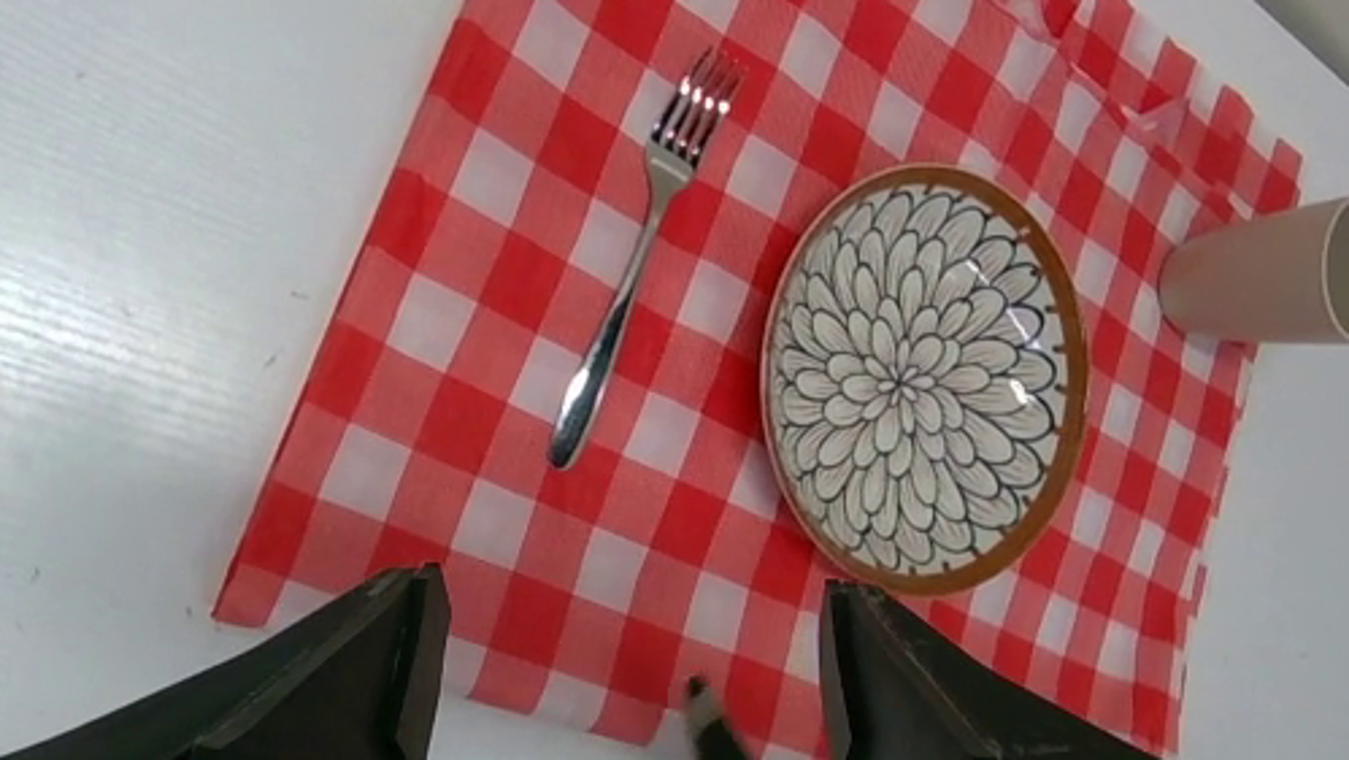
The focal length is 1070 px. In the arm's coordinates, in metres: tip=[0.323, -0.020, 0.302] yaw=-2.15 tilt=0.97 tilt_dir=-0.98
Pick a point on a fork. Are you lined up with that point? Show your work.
Fork: pixel (677, 144)
Where the gripper would land, going straight down: (282, 511)
Gap right in the picture ≈ 0.164 m
Gap up in the picture ≈ 0.159 m
Picture right, in the arm's axes = (cos(yaw), sin(yaw)) = (cos(-2.15), sin(-2.15)) = (-0.547, -0.837)
Picture up, in the arm's axes = (-sin(yaw), cos(yaw)) = (0.837, -0.547)
Move = gap right · picture right + gap up · picture up = 0.164 · (-0.547, -0.837) + 0.159 · (0.837, -0.547) = (0.043, -0.224) m
Goal = tip + move = (0.323, -0.020) + (0.043, -0.224) = (0.366, -0.244) m
Length of the move = √(0.043² + (-0.224)²) = 0.228 m
Lined up (within 0.02 m)? 0.228 ≥ 0.02, so no
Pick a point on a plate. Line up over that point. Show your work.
Plate: pixel (923, 336)
Where the gripper would land, going straight down: (282, 511)
Gap right in the picture ≈ 0.307 m
Gap up in the picture ≈ 0.084 m
Picture right, in the arm's axes = (cos(yaw), sin(yaw)) = (cos(-2.15), sin(-2.15)) = (-0.547, -0.837)
Picture up, in the arm's axes = (-sin(yaw), cos(yaw)) = (0.837, -0.547)
Move = gap right · picture right + gap up · picture up = 0.307 · (-0.547, -0.837) + 0.084 · (0.837, -0.547) = (-0.098, -0.303) m
Goal = tip + move = (0.323, -0.020) + (-0.098, -0.303) = (0.225, -0.323) m
Length of the move = √((-0.098)² + (-0.303)²) = 0.318 m
Lined up before the move (within 0.02 m)? 0.318 ≥ 0.02, so no
